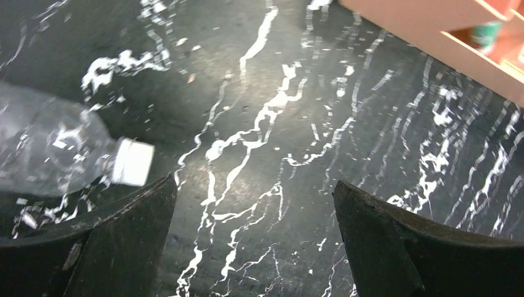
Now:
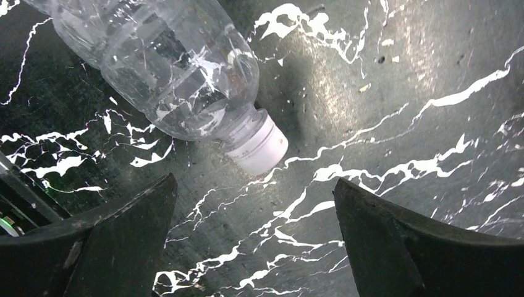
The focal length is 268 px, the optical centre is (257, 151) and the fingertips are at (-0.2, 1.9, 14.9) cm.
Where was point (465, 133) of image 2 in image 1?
[284, 62]
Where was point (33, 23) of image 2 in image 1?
out of view
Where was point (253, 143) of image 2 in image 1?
[120, 163]
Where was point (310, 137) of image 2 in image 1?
[182, 134]
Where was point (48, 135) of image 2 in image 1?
out of view
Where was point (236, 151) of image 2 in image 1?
[115, 176]
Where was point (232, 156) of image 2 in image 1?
[115, 181]
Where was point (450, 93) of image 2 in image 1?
[250, 44]
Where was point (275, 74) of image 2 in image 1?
[124, 109]
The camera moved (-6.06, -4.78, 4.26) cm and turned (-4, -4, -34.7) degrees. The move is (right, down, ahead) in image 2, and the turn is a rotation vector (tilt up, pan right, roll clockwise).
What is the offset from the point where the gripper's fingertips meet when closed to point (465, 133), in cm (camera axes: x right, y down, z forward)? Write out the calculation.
Match in image 1: (284, 62)
Lens distortion: small
With the camera's turn undone = (284, 62) rotated by (4, 4, 34.7) degrees = (356, 79)
Parallax in x = 356 - 465 = -109 px
Pixels from centre = 356 - 257 = 99 px
Depth = (focal length · move right - pixels from centre · move ahead) / parallax = (268 · (-6.06) - 99 · 4.26) / (-109) = (-1624.08 - 421.74) / (-109) = -2045.82 / (-109) = 18.8 cm
Right of the camera ≈ 14.9 cm
Down from the camera ≈ -1.3 cm
Offset = (right, down, depth) - fingertips = (14.9, -1.3, 18.8) - (-0.2, 1.9, 14.9) = (15.1, -3.2, 3.9) cm
Between the fingers? no
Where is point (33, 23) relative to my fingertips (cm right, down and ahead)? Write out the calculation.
Match in image 1: out of view, so can't triangulate
Depth ≈ 15.2 cm
Right of the camera ≈ -12.9 cm
Down from the camera ≈ -7.3 cm
Offset = (right, down, depth) - fingertips = (-12.9, -7.3, 15.2) - (-0.2, 1.9, 14.9) = (-12.7, -9.2, 0.3) cm
Between the fingers? no
